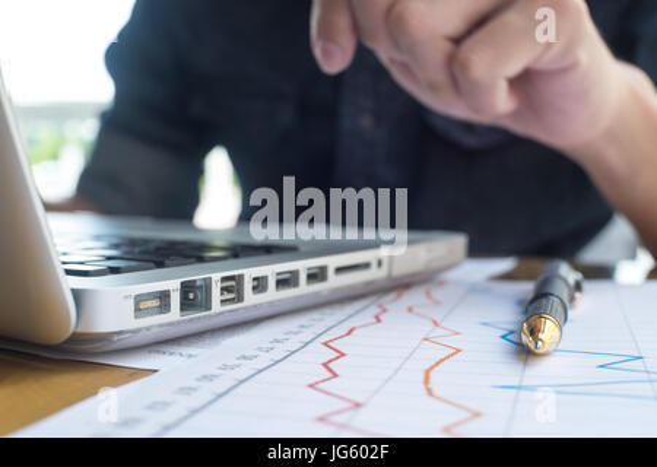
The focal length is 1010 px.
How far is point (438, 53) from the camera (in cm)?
48.5
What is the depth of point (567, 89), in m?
0.516
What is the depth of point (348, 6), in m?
0.506
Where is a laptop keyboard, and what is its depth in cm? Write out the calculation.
Location: (146, 254)
Endpoints: (62, 257), (295, 248)
Apparent size = √((295 − 62)² + (257 − 248)²) = 233 px
Actual size ≈ 8.5 cm
Distance = focal length × actual size / apparent size = 1010 × 8.5 / 233 = 36.8 cm
